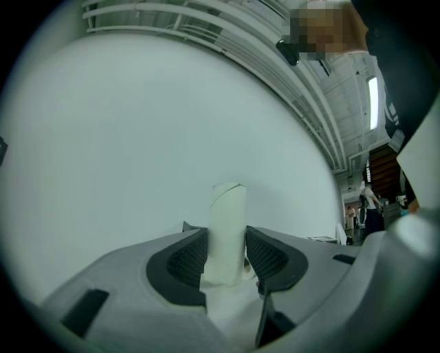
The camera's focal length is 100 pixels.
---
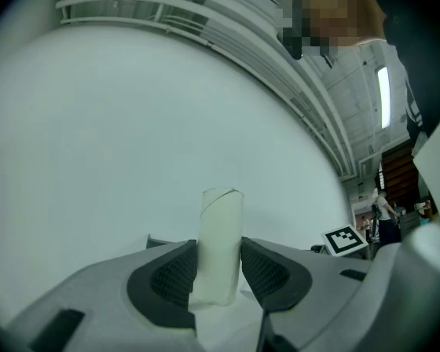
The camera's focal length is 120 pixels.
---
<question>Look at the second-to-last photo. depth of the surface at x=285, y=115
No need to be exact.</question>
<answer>99 cm</answer>
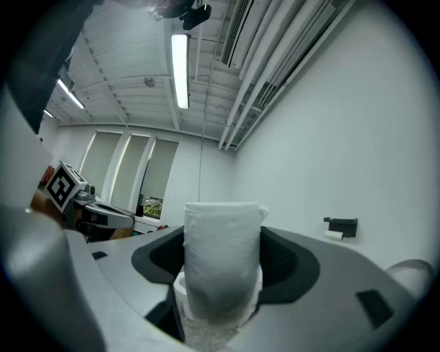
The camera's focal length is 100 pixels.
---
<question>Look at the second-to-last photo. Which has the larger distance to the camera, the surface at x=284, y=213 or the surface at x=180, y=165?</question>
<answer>the surface at x=284, y=213</answer>
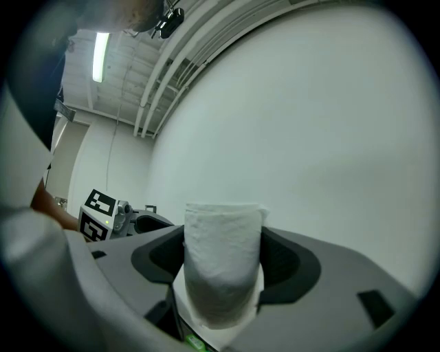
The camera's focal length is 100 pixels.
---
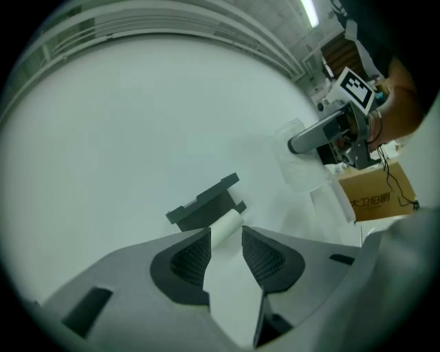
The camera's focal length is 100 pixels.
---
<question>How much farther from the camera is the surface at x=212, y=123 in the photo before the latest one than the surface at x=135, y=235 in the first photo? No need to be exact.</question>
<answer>36 cm</answer>
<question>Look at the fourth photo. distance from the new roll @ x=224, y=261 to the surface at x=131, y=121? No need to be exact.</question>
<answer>293 cm</answer>
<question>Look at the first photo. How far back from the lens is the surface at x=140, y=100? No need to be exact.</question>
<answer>26 cm</answer>
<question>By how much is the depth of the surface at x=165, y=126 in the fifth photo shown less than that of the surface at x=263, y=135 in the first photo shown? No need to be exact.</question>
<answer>26 cm</answer>
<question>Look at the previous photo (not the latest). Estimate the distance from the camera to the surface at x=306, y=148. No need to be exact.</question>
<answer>21 cm</answer>
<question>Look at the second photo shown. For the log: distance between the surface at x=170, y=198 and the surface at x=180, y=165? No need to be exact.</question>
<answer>10 cm</answer>
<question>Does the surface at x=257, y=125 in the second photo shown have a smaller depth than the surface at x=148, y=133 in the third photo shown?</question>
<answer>yep</answer>
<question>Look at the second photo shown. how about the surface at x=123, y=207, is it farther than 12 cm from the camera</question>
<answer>yep</answer>
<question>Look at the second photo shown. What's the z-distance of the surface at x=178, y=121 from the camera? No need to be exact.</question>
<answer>38 cm</answer>
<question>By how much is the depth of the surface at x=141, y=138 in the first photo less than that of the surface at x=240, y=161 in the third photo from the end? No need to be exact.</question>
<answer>212 cm</answer>
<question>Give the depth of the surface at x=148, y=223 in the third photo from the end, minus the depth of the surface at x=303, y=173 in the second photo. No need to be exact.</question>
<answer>127 cm</answer>
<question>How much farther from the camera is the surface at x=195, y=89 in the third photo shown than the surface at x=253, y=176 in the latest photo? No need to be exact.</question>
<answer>119 cm</answer>
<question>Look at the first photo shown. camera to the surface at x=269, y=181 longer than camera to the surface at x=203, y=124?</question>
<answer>yep</answer>
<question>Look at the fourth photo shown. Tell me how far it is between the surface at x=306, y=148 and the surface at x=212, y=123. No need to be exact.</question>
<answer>47 cm</answer>
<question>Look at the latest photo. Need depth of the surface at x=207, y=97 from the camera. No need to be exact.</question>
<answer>40 cm</answer>
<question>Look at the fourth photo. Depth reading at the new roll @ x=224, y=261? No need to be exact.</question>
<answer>6 cm</answer>
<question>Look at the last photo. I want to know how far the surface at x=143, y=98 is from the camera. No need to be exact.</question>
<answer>28 cm</answer>
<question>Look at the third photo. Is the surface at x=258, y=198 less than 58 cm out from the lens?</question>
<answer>nope</answer>
